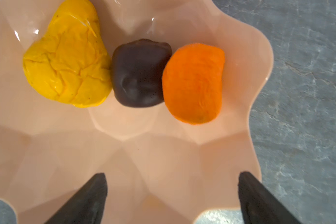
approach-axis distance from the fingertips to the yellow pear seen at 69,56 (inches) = 2
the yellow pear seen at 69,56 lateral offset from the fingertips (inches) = left by 3
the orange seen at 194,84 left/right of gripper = right
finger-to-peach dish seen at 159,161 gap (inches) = 3
